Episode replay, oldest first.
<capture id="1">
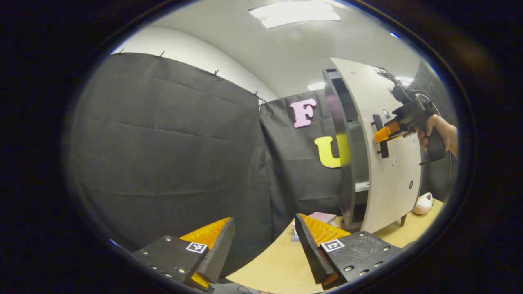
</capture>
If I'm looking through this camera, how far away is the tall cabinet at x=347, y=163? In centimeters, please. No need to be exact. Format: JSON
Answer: {"result_cm": 48}
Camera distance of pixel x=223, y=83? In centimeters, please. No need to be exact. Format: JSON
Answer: {"result_cm": 106}
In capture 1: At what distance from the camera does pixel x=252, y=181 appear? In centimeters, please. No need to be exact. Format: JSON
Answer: {"result_cm": 105}
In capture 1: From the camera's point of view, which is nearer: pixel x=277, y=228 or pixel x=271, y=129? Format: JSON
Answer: {"result": "pixel x=277, y=228"}
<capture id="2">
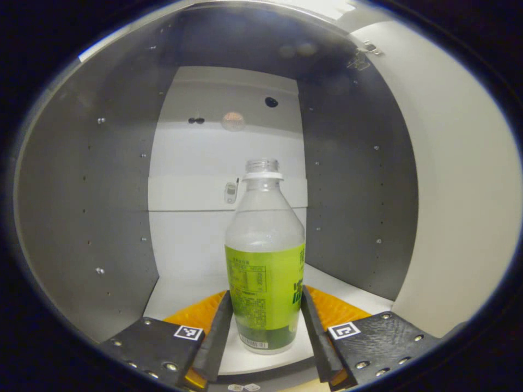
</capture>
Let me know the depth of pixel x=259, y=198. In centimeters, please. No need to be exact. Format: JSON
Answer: {"result_cm": 12}
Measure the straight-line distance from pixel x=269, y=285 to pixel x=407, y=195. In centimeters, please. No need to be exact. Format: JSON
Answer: {"result_cm": 22}
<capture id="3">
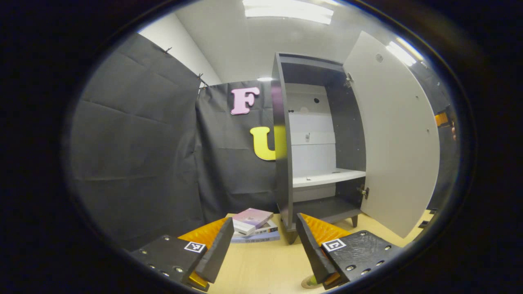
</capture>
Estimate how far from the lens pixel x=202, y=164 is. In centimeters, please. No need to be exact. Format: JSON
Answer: {"result_cm": 98}
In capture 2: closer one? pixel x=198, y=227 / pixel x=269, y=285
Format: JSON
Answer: {"result": "pixel x=269, y=285"}
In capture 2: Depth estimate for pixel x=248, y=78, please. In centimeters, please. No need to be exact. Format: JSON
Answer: {"result_cm": 39}
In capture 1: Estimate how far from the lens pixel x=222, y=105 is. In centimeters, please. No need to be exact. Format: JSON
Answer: {"result_cm": 100}
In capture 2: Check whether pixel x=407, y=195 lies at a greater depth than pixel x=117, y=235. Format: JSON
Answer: {"result": true}
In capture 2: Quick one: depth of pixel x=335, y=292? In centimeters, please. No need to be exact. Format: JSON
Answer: {"result_cm": 25}
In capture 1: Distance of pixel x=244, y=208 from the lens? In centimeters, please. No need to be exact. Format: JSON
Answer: {"result_cm": 89}
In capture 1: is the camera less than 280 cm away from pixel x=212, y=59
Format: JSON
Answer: {"result": true}
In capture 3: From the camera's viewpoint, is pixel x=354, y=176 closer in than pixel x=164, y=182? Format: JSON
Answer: {"result": true}
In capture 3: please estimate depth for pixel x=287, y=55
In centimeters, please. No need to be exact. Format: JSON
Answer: {"result_cm": 47}
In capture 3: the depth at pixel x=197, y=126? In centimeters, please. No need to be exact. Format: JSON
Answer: {"result_cm": 104}
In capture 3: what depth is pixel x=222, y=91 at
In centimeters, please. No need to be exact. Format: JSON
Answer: {"result_cm": 122}
